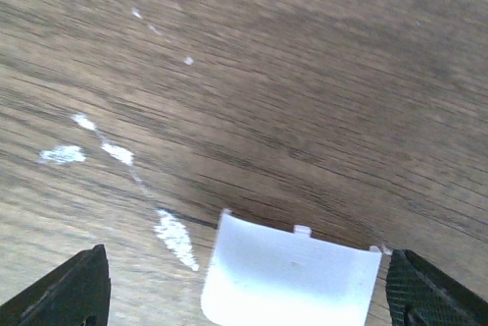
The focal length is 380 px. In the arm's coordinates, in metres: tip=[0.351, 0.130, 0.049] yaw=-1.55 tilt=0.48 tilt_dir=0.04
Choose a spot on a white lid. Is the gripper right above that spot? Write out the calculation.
White lid: at (290, 281)
Where the gripper would land: (264, 245)
Offset right in the image: about 0.008 m
Offset up in the image: about -0.011 m
Image right, in the arm's axes = (cos(yaw), sin(yaw)) = (cos(-1.55), sin(-1.55)) = (0.021, -1.000)
Image up, in the arm's axes = (-sin(yaw), cos(yaw)) = (1.000, 0.021)
Move = offset right * image right + offset up * image up = 0.008 * (0.021, -1.000) + (-0.011) * (1.000, 0.021) = (-0.011, -0.008) m
Goal = tip + move = (0.351, 0.130) + (-0.011, -0.008) = (0.340, 0.122) m
Distance to move = sqrt((-0.011)^2 + (-0.008)^2) = 0.014 m
Lined up (within 0.02 m)? 0.014 < 0.02, so yes
